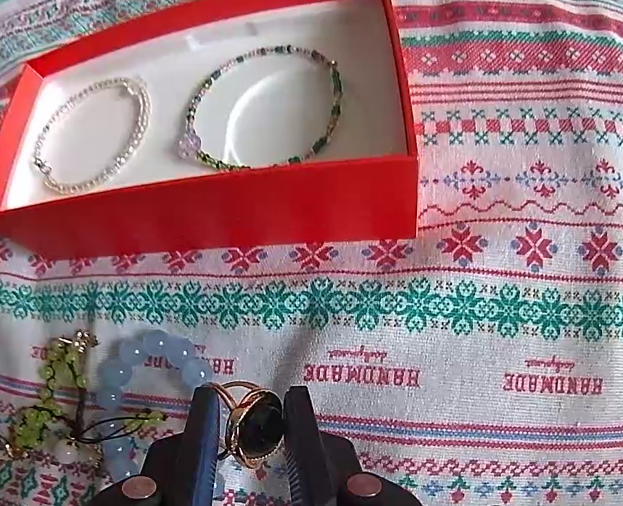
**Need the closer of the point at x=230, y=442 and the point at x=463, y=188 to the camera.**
point at x=230, y=442

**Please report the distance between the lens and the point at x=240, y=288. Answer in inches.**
6.8

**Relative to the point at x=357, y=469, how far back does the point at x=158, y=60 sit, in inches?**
4.0

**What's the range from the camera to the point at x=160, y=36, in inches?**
7.2

